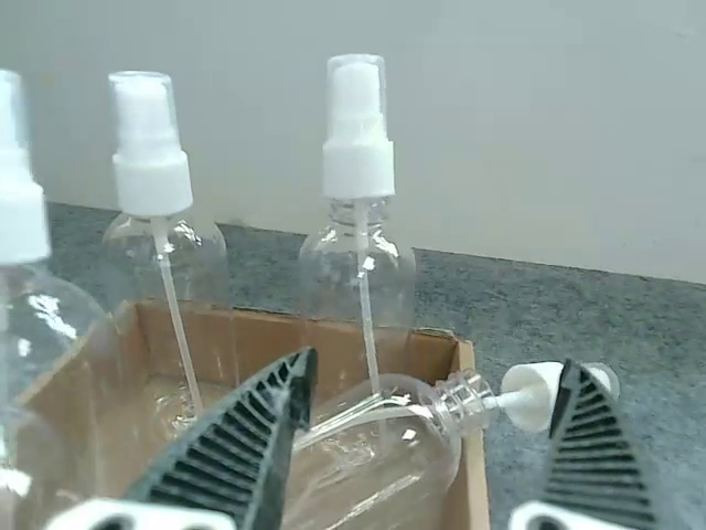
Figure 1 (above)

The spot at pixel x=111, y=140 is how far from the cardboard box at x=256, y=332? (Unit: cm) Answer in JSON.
{"estimate_cm": 26.2}
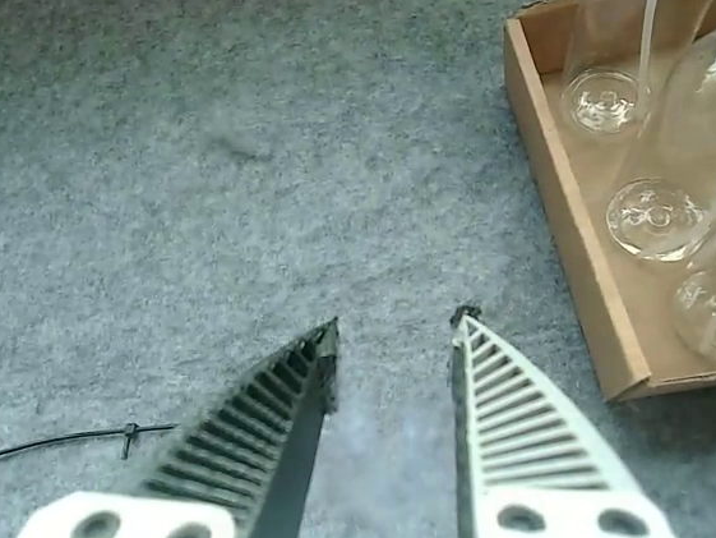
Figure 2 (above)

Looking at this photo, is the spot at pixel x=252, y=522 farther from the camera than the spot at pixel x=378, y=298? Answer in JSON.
{"estimate": false}
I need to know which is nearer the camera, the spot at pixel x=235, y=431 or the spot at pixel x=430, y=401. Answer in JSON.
{"estimate": "spot at pixel x=235, y=431"}
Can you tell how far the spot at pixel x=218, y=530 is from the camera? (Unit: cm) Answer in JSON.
{"estimate_cm": 7.5}
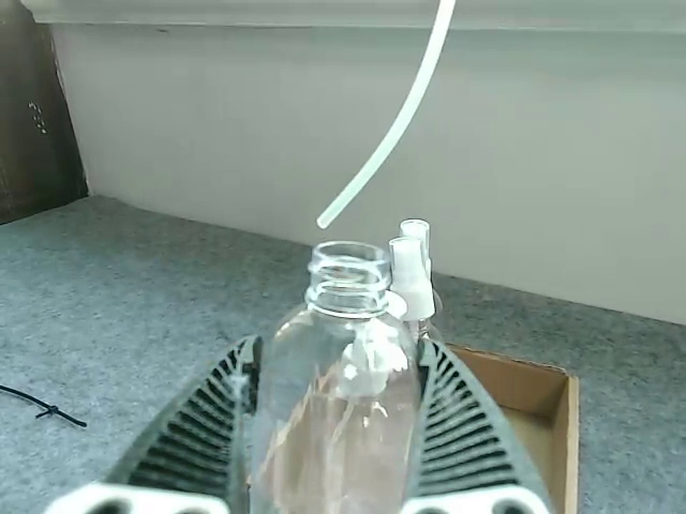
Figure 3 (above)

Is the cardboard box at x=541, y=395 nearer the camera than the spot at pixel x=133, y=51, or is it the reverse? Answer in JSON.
{"estimate": "cardboard box at x=541, y=395"}
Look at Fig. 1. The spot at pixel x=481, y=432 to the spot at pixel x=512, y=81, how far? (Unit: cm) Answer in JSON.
{"estimate_cm": 23.4}
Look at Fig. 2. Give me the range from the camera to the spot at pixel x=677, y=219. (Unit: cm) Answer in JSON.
{"estimate_cm": 23.1}
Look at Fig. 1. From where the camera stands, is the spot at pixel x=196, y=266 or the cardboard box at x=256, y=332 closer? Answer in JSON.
{"estimate": "spot at pixel x=196, y=266"}
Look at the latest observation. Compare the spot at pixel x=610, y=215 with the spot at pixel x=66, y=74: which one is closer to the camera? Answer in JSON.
{"estimate": "spot at pixel x=610, y=215"}
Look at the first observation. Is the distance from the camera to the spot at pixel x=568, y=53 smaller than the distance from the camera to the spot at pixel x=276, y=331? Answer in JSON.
{"estimate": false}
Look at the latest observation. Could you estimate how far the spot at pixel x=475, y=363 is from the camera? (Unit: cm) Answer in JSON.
{"estimate_cm": 33.9}
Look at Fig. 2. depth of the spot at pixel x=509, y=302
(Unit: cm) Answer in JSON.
{"estimate_cm": 23.3}
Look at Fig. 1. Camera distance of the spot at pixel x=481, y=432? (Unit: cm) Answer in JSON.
{"estimate_cm": 16.0}
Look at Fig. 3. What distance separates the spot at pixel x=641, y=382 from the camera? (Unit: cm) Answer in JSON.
{"estimate_cm": 36.6}
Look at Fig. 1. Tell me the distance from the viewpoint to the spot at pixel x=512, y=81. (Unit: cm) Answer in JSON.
{"estimate_cm": 31.3}
